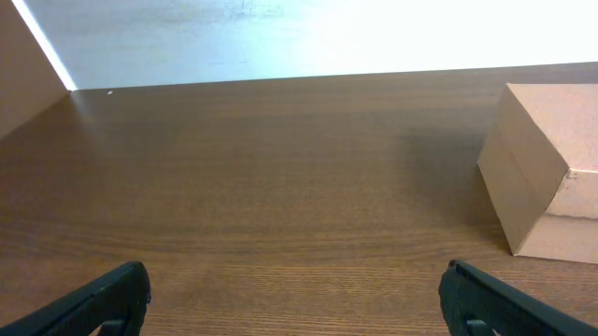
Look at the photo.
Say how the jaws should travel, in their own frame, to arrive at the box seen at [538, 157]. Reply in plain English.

The gripper should go 186 millimetres to the right, 22 millimetres down and 144 millimetres forward.

